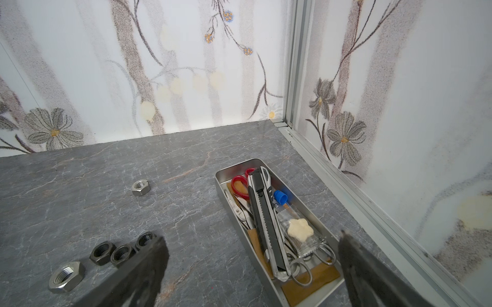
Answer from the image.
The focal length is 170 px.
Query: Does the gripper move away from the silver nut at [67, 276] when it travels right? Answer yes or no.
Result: Yes
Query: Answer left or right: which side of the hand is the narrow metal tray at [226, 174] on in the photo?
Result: Left
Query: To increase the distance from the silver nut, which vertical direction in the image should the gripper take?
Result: Up
